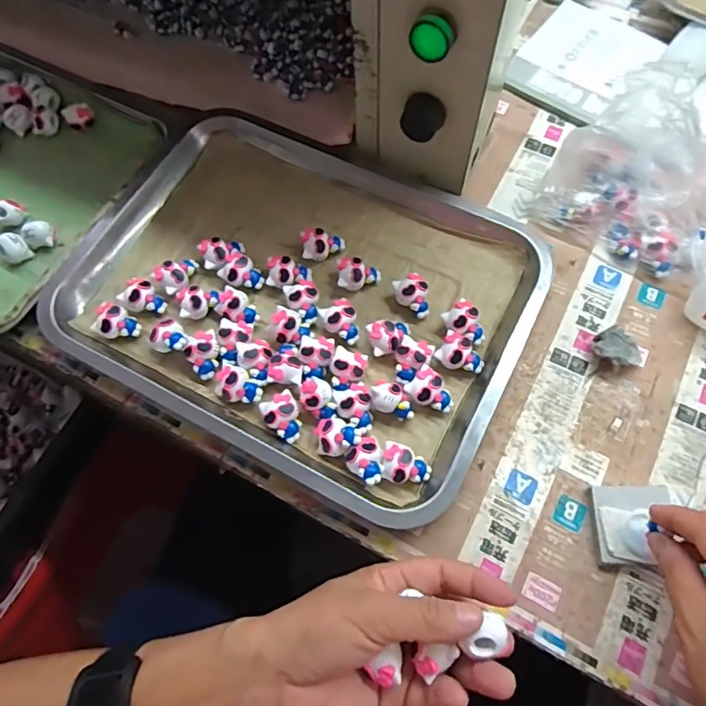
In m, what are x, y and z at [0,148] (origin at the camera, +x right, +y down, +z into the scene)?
(-0.344, -0.199, 0.506)

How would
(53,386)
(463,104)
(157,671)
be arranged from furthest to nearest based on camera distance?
(53,386) > (463,104) > (157,671)

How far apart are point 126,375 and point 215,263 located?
0.111 m

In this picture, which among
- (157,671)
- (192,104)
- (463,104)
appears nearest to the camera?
(157,671)

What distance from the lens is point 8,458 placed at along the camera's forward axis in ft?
1.974

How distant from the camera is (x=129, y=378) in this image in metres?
0.399

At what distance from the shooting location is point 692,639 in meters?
0.256

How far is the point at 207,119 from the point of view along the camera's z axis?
468mm

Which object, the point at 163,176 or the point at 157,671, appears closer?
the point at 157,671

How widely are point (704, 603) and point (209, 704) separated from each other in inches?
10.11

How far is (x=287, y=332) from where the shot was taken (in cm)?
38.8

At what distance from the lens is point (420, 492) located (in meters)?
0.352

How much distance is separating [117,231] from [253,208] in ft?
0.380

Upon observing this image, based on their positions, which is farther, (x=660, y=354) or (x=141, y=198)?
(x=141, y=198)

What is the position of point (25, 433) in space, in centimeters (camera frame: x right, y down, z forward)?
(-38.7, 9.5, 61.5)

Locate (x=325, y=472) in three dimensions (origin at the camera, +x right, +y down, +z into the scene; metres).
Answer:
(-0.020, 0.084, 0.366)

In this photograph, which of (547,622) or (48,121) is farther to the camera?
(48,121)

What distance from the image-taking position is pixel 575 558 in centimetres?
34.4

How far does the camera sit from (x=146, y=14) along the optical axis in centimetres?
54.0

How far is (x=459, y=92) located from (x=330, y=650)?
1.180 ft

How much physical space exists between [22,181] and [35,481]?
300mm

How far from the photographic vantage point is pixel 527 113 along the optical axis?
1.600 ft

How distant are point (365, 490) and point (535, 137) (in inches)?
13.98
